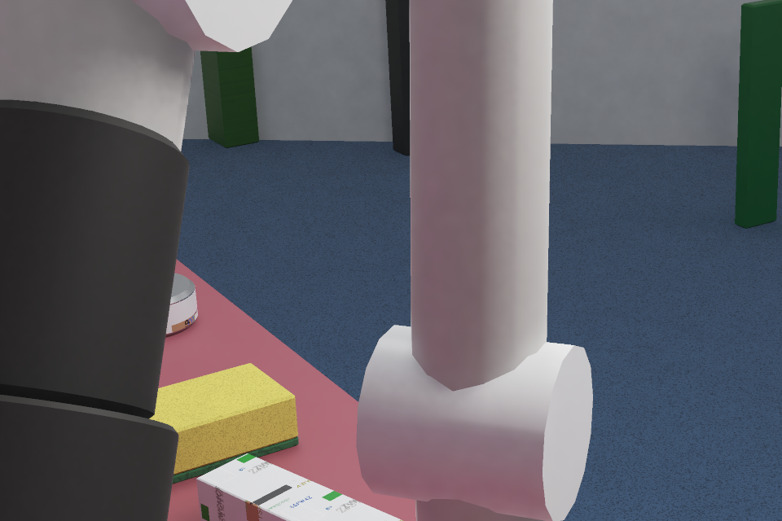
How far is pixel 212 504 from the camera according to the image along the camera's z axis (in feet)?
3.16

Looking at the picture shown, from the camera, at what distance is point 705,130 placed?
12.793ft

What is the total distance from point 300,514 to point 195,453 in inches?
6.10

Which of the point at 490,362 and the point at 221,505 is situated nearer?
the point at 490,362

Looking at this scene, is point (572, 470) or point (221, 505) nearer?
point (572, 470)

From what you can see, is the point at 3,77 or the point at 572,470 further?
the point at 572,470

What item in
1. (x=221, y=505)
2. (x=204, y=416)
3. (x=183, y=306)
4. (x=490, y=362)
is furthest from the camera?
(x=183, y=306)

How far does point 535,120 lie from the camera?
0.65 meters

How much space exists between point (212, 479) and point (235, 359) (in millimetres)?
286

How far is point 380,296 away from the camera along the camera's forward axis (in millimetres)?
3016

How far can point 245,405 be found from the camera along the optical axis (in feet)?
3.49

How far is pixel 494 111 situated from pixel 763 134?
8.887 feet

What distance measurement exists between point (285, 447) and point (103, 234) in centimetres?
72.7

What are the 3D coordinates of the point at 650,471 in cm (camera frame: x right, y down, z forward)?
(39.4, 32.1, 227.6)

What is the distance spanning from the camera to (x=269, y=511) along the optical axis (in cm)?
92.2

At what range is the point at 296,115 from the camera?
4.14 meters

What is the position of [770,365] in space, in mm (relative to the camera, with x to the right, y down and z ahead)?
(661, 184, 2612)

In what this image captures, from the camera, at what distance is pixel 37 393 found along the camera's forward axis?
35.9 centimetres

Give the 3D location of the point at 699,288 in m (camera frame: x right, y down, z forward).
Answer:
(0.612, 0.056, 2.970)

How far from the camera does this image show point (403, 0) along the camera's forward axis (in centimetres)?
382.3

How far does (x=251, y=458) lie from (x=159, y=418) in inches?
3.81

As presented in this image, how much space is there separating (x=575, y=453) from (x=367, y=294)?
2.33 metres

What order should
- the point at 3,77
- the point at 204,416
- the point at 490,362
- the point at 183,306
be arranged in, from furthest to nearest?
the point at 183,306 → the point at 204,416 → the point at 490,362 → the point at 3,77
